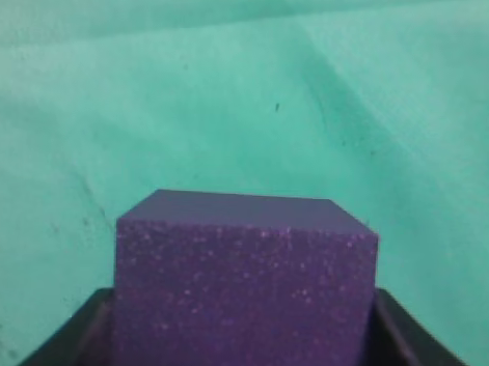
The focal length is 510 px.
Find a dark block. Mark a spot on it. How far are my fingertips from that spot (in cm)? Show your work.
Where the fingertips would meet: pixel (235, 289), depth ≈ 12.1 cm
Dark block: pixel (245, 291), depth ≈ 11.2 cm
Ahead = object depth − fingertip depth = 11.2 − 12.1 = -0.9 cm
Right of the fingertips ≈ 0.2 cm
Down from the fingertips ≈ -0.1 cm
Distance = √(ahead² + right² + down²) = √((-0.9)² + 0.2² + (-0.1)²) = 0.9 cm
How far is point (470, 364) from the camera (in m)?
0.183
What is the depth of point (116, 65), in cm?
16.6
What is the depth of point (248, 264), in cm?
11.2
